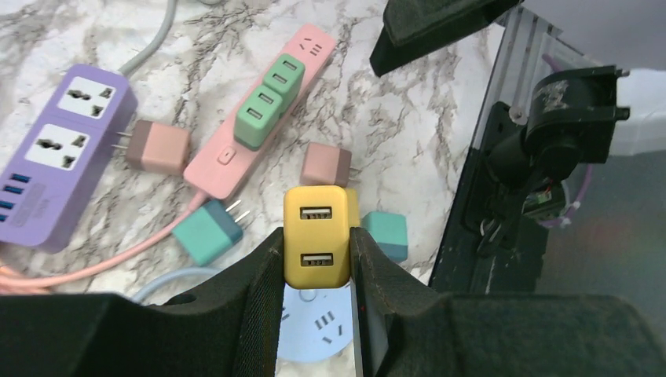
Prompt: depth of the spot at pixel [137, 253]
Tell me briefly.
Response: Its depth is about 11.2 in.

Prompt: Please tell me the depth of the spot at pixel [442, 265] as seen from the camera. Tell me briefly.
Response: Depth: 14.4 in.

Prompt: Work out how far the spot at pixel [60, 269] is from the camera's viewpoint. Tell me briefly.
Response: 10.5 in or so.

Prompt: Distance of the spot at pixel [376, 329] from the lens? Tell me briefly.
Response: I'd estimate 2.4 in.

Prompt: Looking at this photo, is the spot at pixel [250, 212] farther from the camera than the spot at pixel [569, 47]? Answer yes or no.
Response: No.

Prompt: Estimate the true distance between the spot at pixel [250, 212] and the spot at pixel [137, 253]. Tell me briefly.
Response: Straight line: 3.9 in.

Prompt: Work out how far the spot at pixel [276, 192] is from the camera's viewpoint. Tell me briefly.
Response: It's roughly 13.3 in from the lens.

